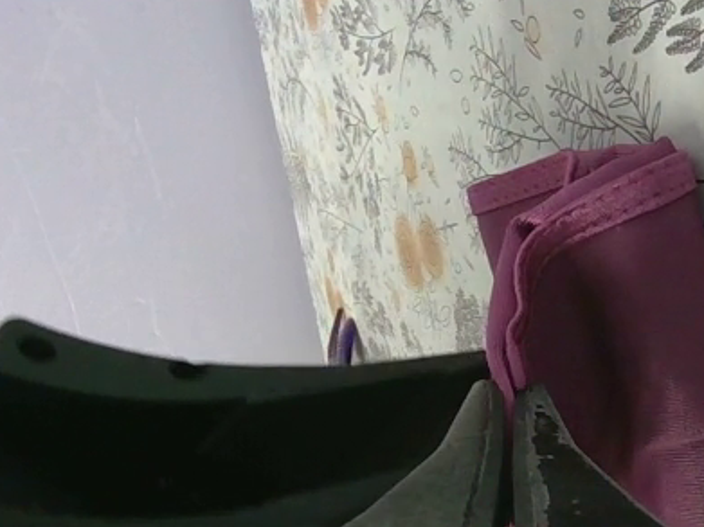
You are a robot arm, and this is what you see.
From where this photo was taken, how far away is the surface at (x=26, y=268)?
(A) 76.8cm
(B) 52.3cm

(A)

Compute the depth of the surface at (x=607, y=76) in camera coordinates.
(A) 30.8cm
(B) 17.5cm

(B)

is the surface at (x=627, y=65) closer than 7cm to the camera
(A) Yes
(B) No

(B)

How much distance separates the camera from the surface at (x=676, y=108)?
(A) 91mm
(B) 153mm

(B)

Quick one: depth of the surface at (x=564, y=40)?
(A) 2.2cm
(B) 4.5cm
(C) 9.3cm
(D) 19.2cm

(D)

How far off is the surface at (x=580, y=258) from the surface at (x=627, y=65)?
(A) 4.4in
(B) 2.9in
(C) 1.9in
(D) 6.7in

(C)

